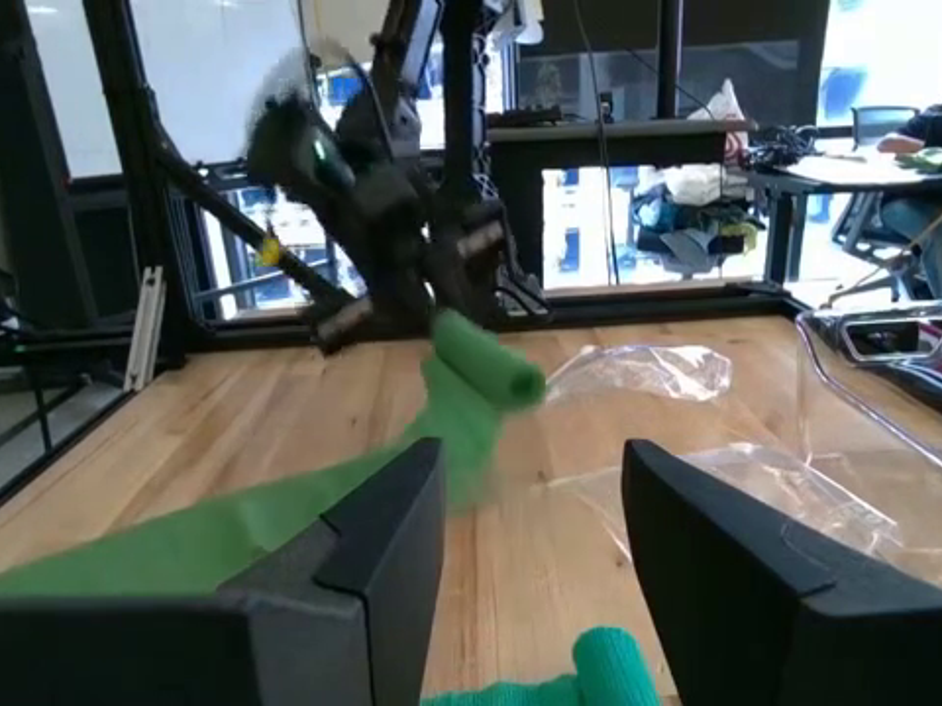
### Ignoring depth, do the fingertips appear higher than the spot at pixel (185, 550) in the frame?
Yes.

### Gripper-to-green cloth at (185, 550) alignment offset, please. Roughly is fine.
Left: 19 cm, then down: 20 cm.

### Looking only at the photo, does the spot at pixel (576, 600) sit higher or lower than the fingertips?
Lower.

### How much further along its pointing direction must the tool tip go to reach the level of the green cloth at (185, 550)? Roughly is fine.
23 cm.

